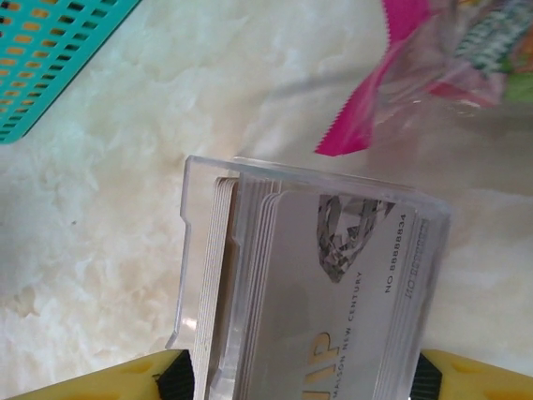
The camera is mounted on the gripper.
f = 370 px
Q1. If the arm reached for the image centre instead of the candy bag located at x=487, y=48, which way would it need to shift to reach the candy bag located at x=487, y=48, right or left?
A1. right

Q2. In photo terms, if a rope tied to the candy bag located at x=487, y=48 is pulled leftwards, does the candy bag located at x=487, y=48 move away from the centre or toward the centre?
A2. toward the centre

